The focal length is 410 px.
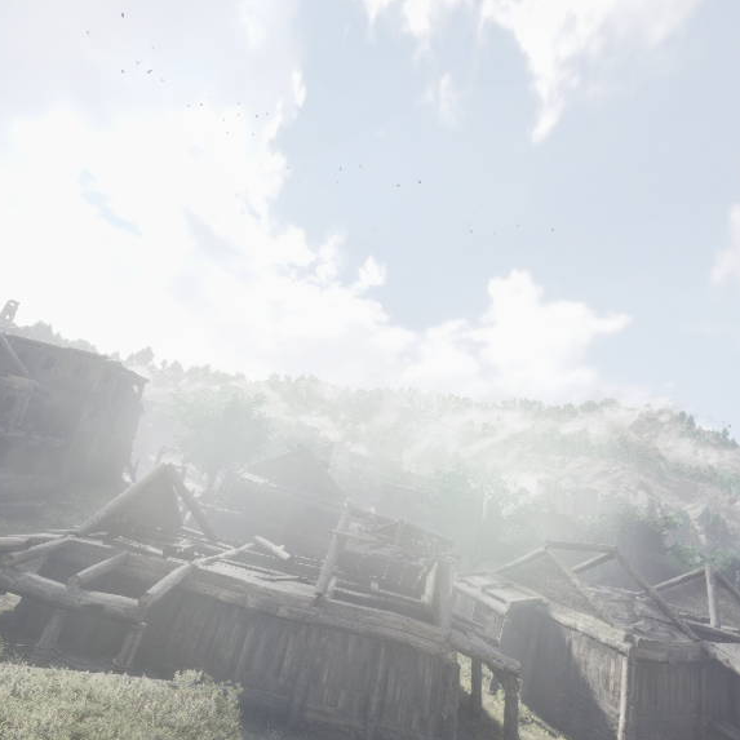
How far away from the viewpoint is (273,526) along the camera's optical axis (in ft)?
99.0

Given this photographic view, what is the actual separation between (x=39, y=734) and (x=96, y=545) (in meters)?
11.0

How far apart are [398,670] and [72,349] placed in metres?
32.4

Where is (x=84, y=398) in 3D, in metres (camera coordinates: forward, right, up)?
(31.39, -21.30, -2.29)

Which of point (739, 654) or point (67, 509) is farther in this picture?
point (67, 509)

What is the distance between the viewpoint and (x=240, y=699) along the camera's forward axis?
507 inches

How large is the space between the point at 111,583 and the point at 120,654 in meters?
3.20

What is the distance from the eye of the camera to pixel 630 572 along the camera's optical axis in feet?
71.2

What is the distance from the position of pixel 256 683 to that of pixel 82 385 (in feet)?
89.7

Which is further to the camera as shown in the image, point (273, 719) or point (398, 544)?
point (398, 544)

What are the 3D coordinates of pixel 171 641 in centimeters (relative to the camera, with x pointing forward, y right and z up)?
(1350, -652, -898)

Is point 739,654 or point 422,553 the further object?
point 739,654

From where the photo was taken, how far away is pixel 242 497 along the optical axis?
107 ft

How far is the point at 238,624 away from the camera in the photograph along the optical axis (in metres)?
13.7

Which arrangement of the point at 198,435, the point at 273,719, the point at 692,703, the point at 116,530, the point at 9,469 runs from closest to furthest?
the point at 273,719 < the point at 116,530 < the point at 692,703 < the point at 9,469 < the point at 198,435

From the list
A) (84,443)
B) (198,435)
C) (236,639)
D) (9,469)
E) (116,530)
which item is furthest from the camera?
(198,435)

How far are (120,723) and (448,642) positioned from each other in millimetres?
10568

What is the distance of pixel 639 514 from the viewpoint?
3760cm

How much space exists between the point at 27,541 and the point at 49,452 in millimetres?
21476

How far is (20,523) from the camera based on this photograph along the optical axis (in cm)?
2164

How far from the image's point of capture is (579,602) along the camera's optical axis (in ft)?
63.1

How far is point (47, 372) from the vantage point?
104ft

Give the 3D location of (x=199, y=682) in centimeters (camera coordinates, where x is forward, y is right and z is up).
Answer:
(1305, -543, -1004)
